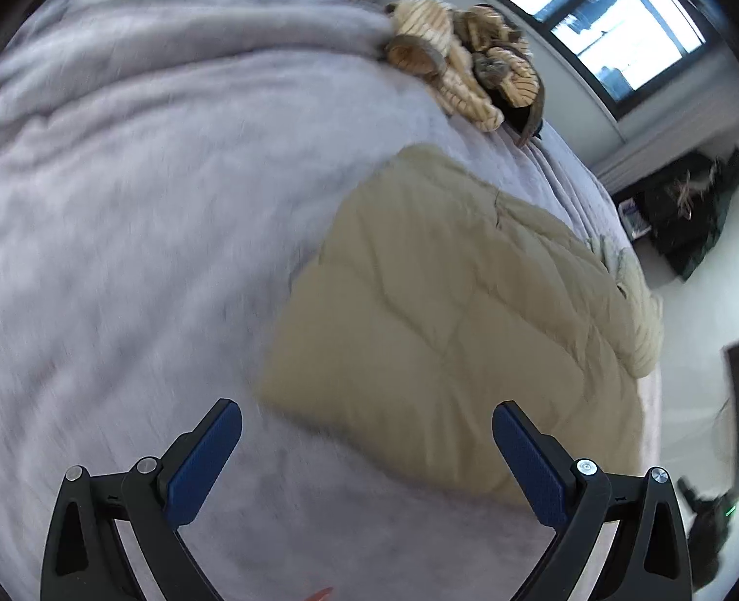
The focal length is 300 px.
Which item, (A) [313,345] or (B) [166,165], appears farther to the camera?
(B) [166,165]

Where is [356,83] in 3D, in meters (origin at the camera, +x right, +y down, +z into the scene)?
(-0.019, -0.330, 0.371)

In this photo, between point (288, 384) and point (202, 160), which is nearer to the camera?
point (288, 384)

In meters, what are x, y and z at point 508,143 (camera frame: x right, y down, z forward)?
(0.297, -0.340, 0.535)

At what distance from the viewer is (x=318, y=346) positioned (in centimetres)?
16.1

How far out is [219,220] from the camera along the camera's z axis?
201mm

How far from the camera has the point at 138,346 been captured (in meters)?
0.14

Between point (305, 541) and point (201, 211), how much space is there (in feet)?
0.79

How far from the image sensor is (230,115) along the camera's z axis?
245 millimetres

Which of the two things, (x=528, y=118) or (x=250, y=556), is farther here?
(x=528, y=118)

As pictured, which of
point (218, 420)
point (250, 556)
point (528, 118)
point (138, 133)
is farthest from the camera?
point (528, 118)

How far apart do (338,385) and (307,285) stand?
0.06m

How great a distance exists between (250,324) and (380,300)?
0.08m

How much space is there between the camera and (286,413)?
0.17 m

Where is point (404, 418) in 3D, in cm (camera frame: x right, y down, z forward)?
(2.0, 6.5, 15.9)

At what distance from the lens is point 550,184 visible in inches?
22.57

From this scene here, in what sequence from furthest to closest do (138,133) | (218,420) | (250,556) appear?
(138,133) > (250,556) > (218,420)

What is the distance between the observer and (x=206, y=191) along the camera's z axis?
20.5 centimetres

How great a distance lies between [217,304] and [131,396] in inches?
3.27

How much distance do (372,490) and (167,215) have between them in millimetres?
243

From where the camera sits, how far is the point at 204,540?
0.364 feet

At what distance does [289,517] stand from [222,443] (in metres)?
0.10

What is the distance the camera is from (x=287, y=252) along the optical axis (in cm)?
21.5
